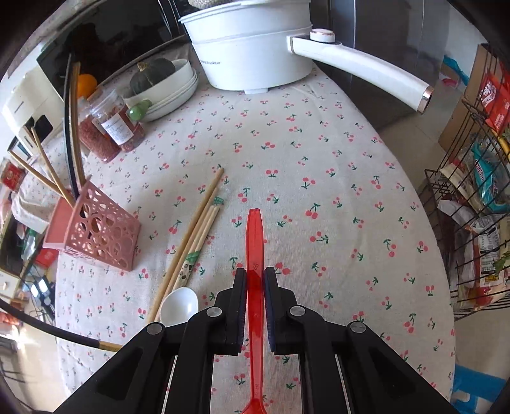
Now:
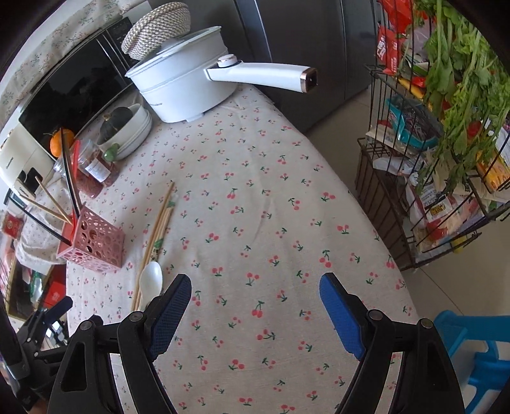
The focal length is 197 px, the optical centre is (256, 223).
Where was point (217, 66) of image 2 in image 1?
[307, 37]
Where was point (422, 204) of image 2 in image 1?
[480, 268]
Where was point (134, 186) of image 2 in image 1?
[163, 159]
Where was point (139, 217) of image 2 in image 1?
[166, 205]
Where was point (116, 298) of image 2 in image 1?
[120, 311]
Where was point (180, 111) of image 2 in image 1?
[240, 79]
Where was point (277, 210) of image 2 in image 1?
[371, 252]
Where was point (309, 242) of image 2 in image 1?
[399, 301]
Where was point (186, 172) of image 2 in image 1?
[243, 160]
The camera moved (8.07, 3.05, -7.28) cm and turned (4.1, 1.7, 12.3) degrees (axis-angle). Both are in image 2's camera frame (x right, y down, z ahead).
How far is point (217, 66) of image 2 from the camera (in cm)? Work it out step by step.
Same point in image 1: (307, 37)
Lens distortion: too large to triangulate
Depth ≈ 26.8 cm
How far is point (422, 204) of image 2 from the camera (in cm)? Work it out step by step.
Same point in image 1: (480, 268)
Lens distortion: too large to triangulate
Depth ≈ 20.6 cm
